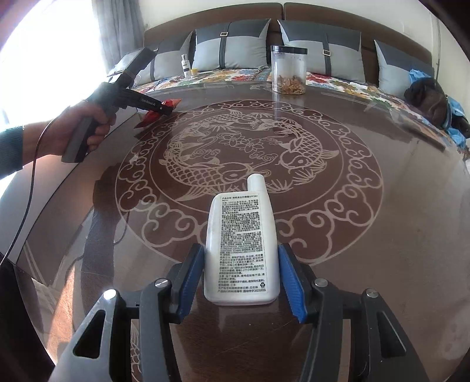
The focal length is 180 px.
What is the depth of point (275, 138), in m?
0.225
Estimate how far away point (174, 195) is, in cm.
17.5
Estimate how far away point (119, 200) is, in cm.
17.9
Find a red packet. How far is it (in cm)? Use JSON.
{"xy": [172, 103], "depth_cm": 30.3}
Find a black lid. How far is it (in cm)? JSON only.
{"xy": [289, 50], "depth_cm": 27.4}
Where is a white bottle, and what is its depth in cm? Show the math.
Location: (242, 247)
Endpoints: (206, 240), (276, 238)
Span in pixels = sqrt((276 - 206)^2 + (240 - 238)^2) = 70 px
Real span ≈ 4.7 cm
Distance from the camera = focal length * real span / span in pixels = 180 * 4.7 / 70 = 12.1 cm
